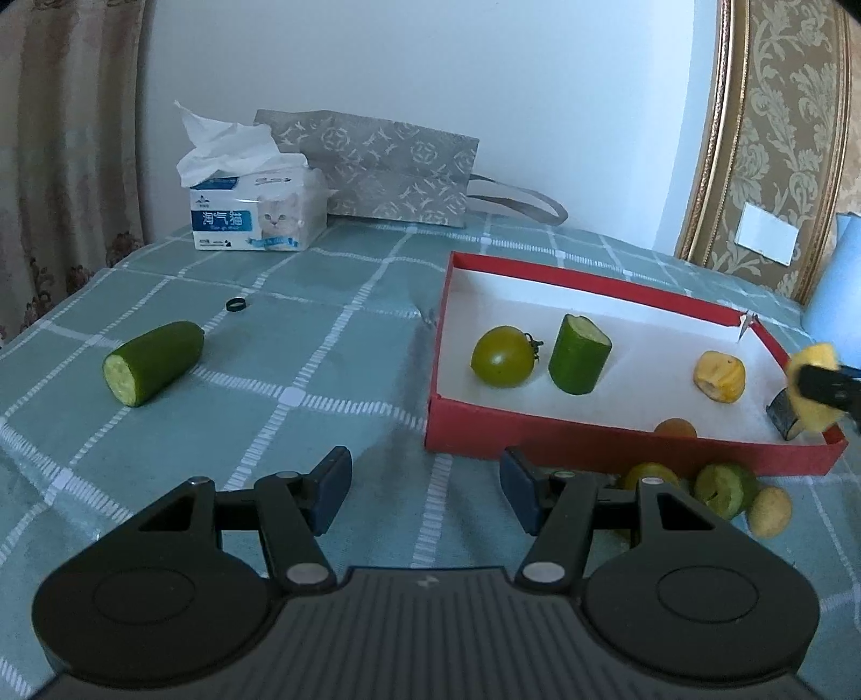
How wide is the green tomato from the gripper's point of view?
~3.5 centimetres.

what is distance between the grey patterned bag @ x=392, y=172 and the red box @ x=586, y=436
~40.3 centimetres.

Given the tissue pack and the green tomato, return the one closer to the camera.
The green tomato.

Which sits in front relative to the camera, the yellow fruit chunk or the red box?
The red box.

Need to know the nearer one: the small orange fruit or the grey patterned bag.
The small orange fruit.

